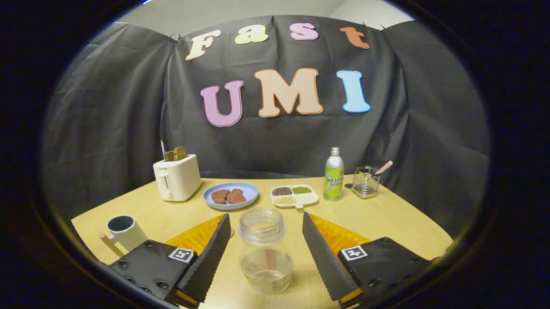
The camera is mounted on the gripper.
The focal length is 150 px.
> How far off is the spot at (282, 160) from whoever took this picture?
86.9 centimetres.
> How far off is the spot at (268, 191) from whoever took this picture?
57.4 centimetres.
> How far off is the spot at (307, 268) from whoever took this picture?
18.7 centimetres.
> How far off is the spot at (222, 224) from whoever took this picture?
11.3 centimetres.
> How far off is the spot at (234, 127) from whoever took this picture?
85.7 centimetres.
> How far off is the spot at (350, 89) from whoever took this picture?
70.1 centimetres.
